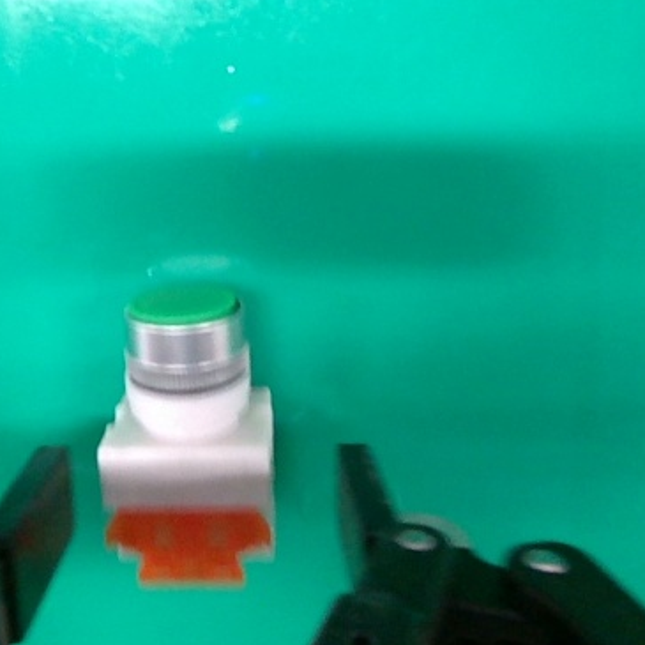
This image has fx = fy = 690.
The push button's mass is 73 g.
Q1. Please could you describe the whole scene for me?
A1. A push button with a round green top, a silver metal ring, a white body and an orange base lies on a shiny green surface. Dark gripper parts are visible at the lower left and lower right. The surface has a broad shadow across it and some bright glare near the top.

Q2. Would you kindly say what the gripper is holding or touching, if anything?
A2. The gripper doesn't appear to be holding anything, as its dark fingers are apart with open space around the object between them.

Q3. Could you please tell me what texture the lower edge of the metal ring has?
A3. The lower edge of the metal ring has fine vertical ridges.

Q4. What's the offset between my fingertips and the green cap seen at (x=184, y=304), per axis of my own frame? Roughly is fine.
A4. left 0 inches / up 2 inches / back 0 inches

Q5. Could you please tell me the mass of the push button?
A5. The push button's mass is 73 g.

